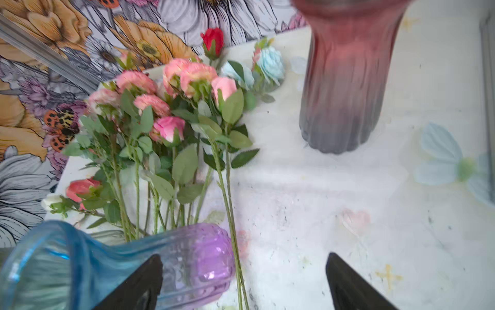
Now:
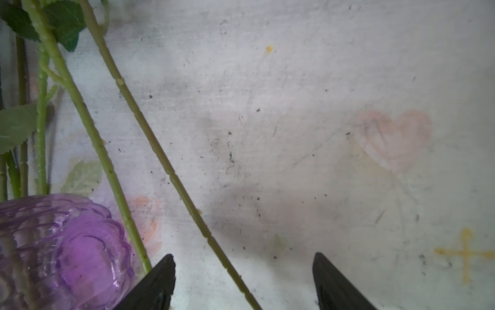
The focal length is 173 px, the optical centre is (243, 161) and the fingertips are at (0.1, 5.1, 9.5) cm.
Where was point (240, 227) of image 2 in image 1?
[287, 250]
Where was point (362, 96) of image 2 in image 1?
[341, 201]
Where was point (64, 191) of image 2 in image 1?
[205, 222]
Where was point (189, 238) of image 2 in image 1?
[262, 253]
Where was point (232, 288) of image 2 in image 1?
[282, 281]
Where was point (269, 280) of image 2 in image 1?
[300, 279]
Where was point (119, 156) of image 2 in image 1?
[234, 210]
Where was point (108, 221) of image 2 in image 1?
[226, 238]
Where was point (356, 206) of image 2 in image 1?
[340, 247]
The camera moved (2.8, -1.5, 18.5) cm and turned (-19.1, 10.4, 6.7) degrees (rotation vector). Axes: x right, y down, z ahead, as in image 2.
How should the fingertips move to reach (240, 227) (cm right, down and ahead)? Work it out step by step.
In image 1: (287, 250)
Lens distortion: small, but non-square pixels can throw off triangulation
Depth by eye ≈ 12.0 cm
Right of the camera ≈ -0.2 cm
Down from the camera ≈ 4.2 cm
From the fingertips = (right, down, depth) - fingertips = (-0.2, 4.2, 12.0) - (0.1, 5.1, 9.5) = (-0.3, -0.9, 2.5) cm
Would closing now pinch that exact spot? no
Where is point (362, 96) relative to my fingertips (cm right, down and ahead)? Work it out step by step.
In image 1: (341, 201)
Lens distortion: small
Without the rotation = (341, 201) rotated by (19.1, -10.4, -6.7) degrees = (303, 133)
Disparity in x = 303 - 362 = -59 px
Pixels from centre = 303 - 243 = 60 px
Depth = (focal length · move right - pixels from centre · move ahead) / disparity = (173 · 2.8 - 60 · 18.5) / (-59) = (484.4 - 1110) / (-59) = -625.6 / (-59) = 10.6 cm
Right of the camera ≈ 7.4 cm
Down from the camera ≈ -3.7 cm
From the fingertips = (right, down, depth) - fingertips = (7.4, -3.7, 10.6) - (0.1, 5.1, 9.5) = (7.3, -8.8, 1.1) cm
Would closing now pinch that exact spot? no
